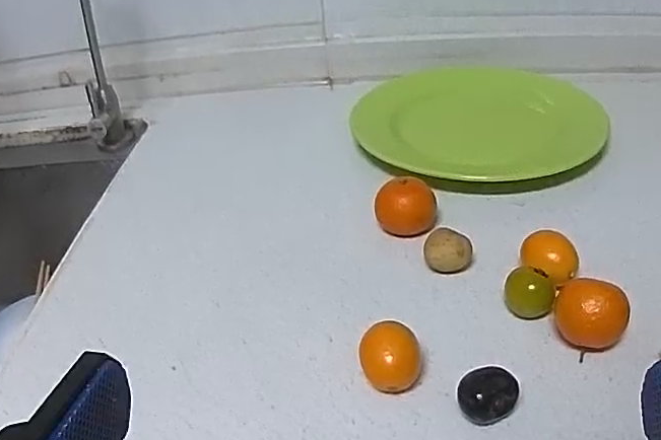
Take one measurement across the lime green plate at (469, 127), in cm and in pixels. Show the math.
Actual size: about 21.8 cm
Edges: (350, 125), (608, 125)
Apparent size = 608 - 350 = 258 px
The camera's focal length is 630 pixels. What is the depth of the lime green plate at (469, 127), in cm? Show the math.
Depth = focal length * actual size / apparent size = 630 * 21.8 / 258 = 53.2 cm
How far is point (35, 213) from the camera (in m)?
0.591
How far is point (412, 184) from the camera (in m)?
0.405
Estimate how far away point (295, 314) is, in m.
0.349
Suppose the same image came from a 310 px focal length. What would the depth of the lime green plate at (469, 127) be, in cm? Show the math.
Depth = focal length * actual size / apparent size = 310 * 21.8 / 258 = 26.2 cm
